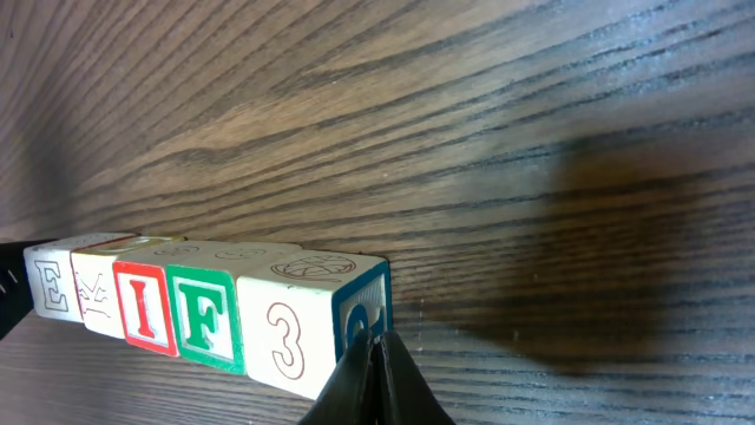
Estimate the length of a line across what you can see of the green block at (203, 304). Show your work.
Real size ≈ 2.9 cm
Endpoints: (198, 268), (212, 366)
Size in the image = sqrt((212 - 198)^2 + (366 - 268)^2) = 99 px
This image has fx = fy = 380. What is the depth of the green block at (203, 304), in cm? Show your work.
Distance = focal length * real size / size in the image = 380 * 2.9 / 99 = 11.1 cm
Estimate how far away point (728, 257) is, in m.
0.07
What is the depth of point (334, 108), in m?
0.11
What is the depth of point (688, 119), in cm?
7.4
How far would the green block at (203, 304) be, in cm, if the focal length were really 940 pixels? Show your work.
Distance = focal length * real size / size in the image = 940 * 2.9 / 99 = 27.5 cm
